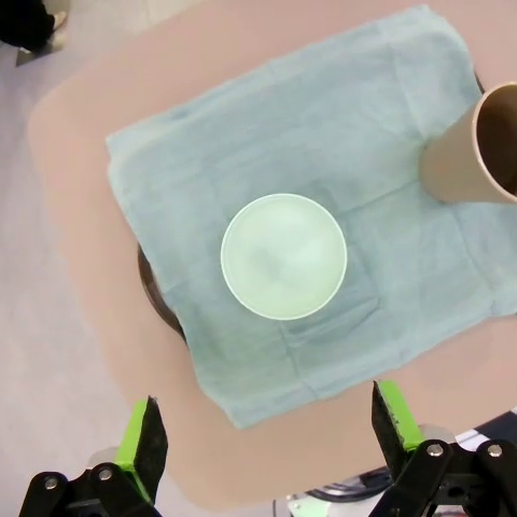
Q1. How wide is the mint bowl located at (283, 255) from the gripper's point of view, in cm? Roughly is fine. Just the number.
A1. 12

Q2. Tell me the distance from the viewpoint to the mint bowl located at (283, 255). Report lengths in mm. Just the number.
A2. 394

